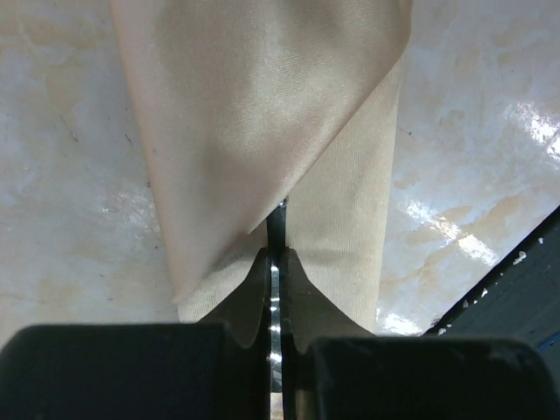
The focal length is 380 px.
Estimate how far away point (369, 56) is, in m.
0.119
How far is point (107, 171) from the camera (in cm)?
13.3
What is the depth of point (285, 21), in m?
0.112
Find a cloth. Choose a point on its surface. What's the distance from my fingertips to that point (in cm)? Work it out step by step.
Where the fingertips would meet: at (278, 259), depth ≈ 14.9 cm
Cloth: at (262, 78), depth ≈ 11.7 cm
Forward = object depth − fingertip depth = 11.7 − 14.9 = -3.2 cm
Right of the fingertips ≈ -0.5 cm
Down from the fingertips ≈ -6.0 cm
Straight-line distance = √(forward² + right² + down²) = √((-3.2)² + (-0.5)² + (-6.0)²) = 6.8 cm
